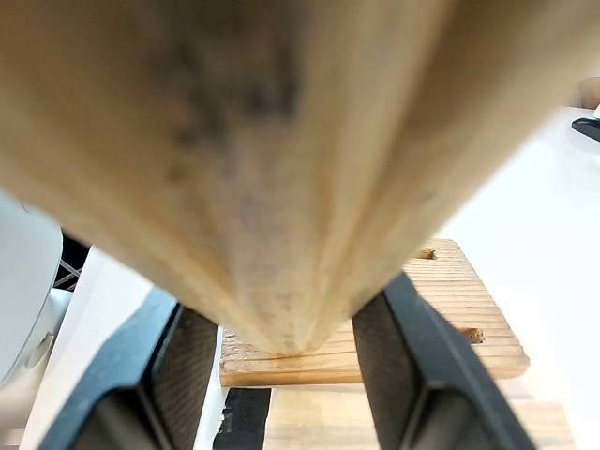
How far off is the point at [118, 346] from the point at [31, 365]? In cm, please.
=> Approx. 20.5 centimeters.
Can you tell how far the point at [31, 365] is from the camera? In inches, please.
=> Approx. 7.6 inches.
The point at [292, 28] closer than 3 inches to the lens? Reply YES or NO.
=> YES.
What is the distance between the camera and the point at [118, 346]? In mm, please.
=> Approx. 60 millimeters.
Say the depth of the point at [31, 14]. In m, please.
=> Approx. 0.031 meters.
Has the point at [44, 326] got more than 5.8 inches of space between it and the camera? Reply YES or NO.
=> YES.
